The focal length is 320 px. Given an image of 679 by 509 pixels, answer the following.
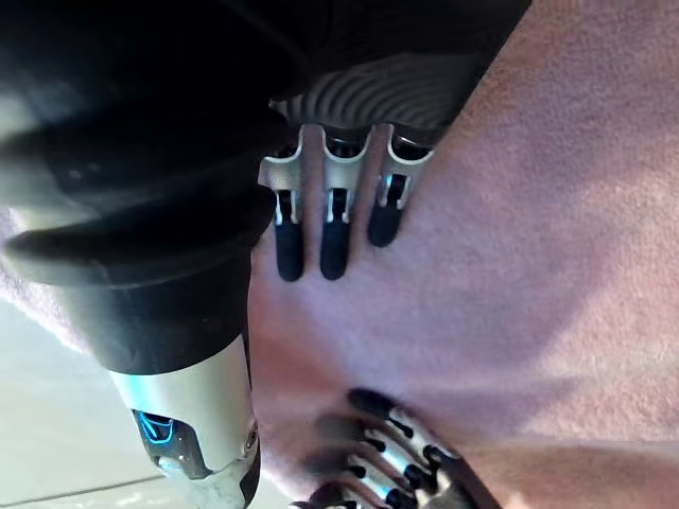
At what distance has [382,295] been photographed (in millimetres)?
165

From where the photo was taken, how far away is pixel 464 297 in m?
0.157

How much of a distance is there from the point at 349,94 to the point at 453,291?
0.109 meters

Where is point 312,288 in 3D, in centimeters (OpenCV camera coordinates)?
(-1.0, 1.2, 16.9)

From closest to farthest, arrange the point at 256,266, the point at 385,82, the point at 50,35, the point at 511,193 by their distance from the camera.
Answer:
the point at 50,35 < the point at 385,82 < the point at 511,193 < the point at 256,266

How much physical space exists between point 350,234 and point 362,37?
0.101m

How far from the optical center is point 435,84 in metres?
0.076

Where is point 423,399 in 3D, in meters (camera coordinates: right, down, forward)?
(0.056, 0.080, 0.193)

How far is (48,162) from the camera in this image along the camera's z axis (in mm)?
46

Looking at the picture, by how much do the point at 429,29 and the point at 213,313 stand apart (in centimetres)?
8.1

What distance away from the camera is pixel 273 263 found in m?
0.164

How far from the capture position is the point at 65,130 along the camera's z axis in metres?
0.045

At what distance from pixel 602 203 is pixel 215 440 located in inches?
7.25

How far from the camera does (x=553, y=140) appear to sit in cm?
12.7

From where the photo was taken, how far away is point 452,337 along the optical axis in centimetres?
16.9

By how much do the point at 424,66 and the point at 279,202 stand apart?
8.0cm

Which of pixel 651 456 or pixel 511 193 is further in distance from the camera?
pixel 651 456

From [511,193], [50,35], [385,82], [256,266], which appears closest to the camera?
[50,35]

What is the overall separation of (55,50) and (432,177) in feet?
0.401

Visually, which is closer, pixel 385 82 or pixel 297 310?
pixel 385 82

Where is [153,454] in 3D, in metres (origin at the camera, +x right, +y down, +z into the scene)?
(-0.065, 0.069, 0.118)

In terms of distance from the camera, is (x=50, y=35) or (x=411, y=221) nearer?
(x=50, y=35)

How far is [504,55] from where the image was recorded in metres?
0.114
